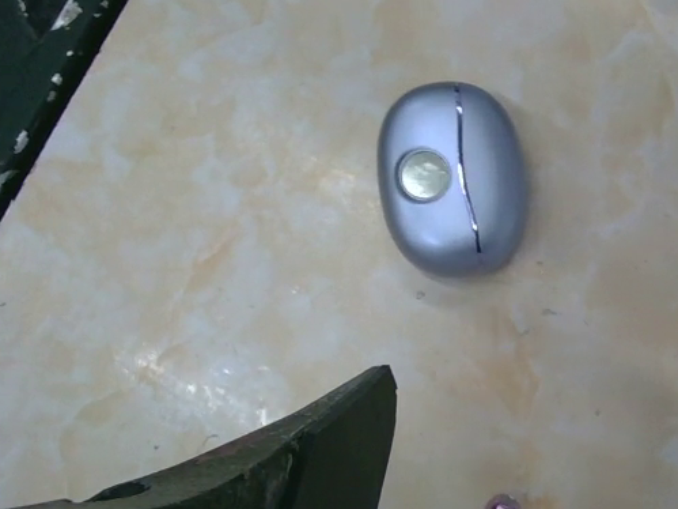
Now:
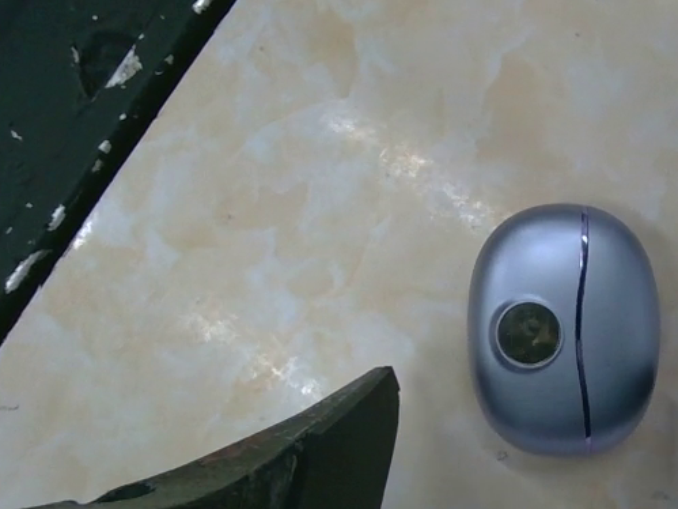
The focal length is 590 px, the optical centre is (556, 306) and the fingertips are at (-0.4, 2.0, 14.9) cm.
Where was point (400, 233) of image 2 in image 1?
[317, 128]
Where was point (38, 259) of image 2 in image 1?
[8, 178]
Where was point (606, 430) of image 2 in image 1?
[493, 245]
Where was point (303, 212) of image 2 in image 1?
[235, 119]
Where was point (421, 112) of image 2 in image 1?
[323, 32]
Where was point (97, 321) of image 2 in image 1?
[67, 225]
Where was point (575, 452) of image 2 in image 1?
[472, 266]
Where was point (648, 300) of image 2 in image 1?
[516, 153]
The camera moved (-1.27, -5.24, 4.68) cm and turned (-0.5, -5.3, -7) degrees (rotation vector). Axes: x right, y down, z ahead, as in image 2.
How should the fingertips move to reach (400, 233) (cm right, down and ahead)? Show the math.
Match in image 1: (317, 128)
Lens distortion: small
Corrected for the turn = (317, 128) rotated by (0.5, 5.3, 7) degrees = (400, 104)
Parallax in y = 104 - 233 = -129 px
Pixels from centre = 104 - 306 = -202 px
Depth = (focal length × move down - pixels from centre × move ahead) / parallax = (590 × (-5.24) - (-202) × 4.68) / (-129) = (-3091.6 - (-945.36)) / (-129) = -2146.24 / (-129) = 16.6 cm
Right of the camera = (x - centre x) × depth / focal length = (400 - 556) × 16.6 / 590 = -4.4 cm
Down from the camera = (y - centre y) × depth / focal length = (233 - 306) × 16.6 / 590 = -2.1 cm
From the fingertips = (right, down, depth) - fingertips = (-4.4, -2.1, 16.6) - (-0.4, 2.0, 14.9) = (-4.0, -4.1, 1.7) cm
Would the fingertips close on that exact spot? no
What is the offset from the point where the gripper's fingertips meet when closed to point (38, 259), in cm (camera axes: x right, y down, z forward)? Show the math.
Match in image 1: (8, 178)
Lens distortion: small
Corrected for the turn = (8, 178) rotated by (0.5, 5.3, 7) degrees = (119, 124)
Parallax in y = 124 - 259 = -135 px
Pixels from centre = 124 - 306 = -182 px
Depth = (focal length × move down - pixels from centre × move ahead) / parallax = (590 × (-5.24) - (-182) × 4.68) / (-135) = (-3091.6 - (-851.76)) / (-135) = -2239.84 / (-135) = 16.6 cm
Right of the camera ≈ -14.8 cm
Down from the camera ≈ -1.3 cm
From the fingertips = (right, down, depth) - fingertips = (-14.8, -1.3, 16.6) - (-0.4, 2.0, 14.9) = (-14.4, -3.3, 1.7) cm
Would the fingertips close on that exact spot? no
